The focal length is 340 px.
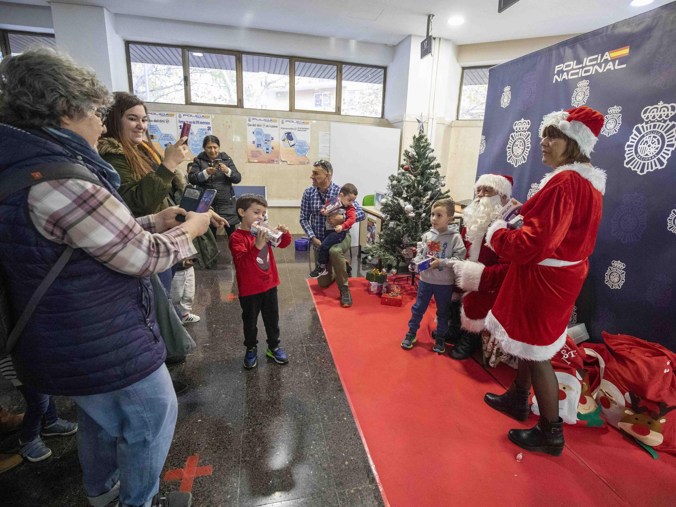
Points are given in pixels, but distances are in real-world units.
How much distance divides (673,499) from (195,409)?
2663mm

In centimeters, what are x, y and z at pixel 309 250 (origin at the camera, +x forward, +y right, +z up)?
(481, -39, 5)

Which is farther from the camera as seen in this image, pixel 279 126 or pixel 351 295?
pixel 279 126

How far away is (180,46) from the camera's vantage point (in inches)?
248

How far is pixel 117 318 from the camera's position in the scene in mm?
1102

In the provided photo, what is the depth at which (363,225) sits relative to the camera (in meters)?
5.84

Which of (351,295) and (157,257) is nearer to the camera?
(157,257)

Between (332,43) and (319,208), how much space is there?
4233 mm

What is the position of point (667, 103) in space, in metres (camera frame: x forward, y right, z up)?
(2.02, 1.99, 0.91)

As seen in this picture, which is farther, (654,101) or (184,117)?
(184,117)

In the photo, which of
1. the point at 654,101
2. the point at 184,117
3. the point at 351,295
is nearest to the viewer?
the point at 654,101

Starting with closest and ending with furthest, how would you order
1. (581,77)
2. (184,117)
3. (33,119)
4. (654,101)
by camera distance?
1. (33,119)
2. (654,101)
3. (581,77)
4. (184,117)

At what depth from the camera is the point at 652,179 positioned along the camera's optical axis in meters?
2.11

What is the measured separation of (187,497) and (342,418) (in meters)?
0.93

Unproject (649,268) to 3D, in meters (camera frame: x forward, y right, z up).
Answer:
(2.14, 1.99, -0.09)

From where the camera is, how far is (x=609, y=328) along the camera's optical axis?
2.40m

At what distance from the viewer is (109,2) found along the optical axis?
5.23 m

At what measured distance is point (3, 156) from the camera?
935 mm

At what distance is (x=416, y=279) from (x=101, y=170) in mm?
3883

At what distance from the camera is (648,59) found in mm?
2106

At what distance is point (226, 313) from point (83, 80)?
279 centimetres

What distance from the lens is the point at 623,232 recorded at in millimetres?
2281

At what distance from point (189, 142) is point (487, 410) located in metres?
6.36
